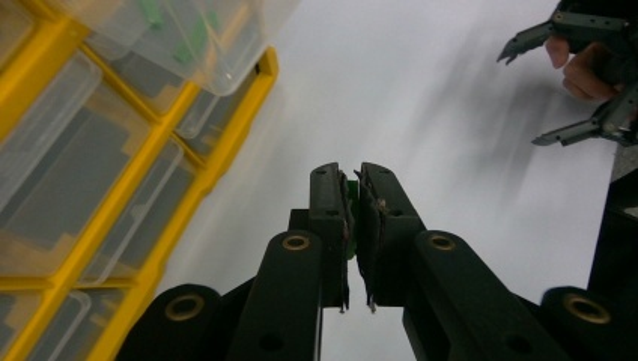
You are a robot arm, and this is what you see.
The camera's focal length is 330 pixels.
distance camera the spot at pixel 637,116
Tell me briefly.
Looking through the camera, the spot at pixel 637,116 is about 9.9 inches away.
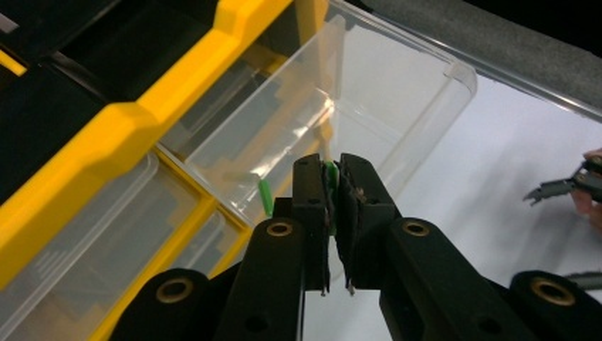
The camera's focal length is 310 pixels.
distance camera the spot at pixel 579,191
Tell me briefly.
Looking through the camera, the spot at pixel 579,191 is about 11.7 inches away.
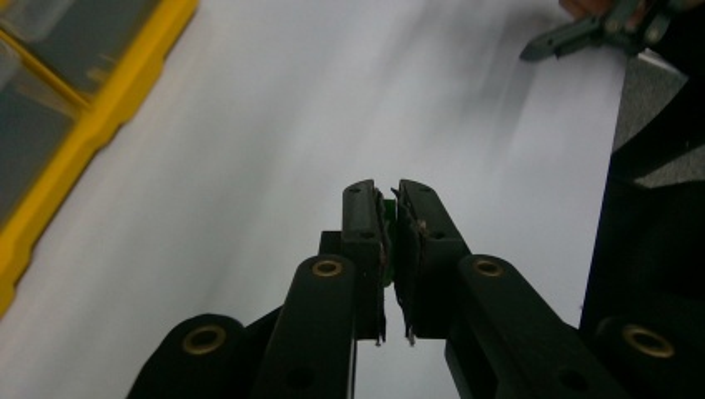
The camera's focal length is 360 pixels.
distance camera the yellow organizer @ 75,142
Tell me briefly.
Looking through the camera, the yellow organizer @ 75,142 is about 9.7 inches away.
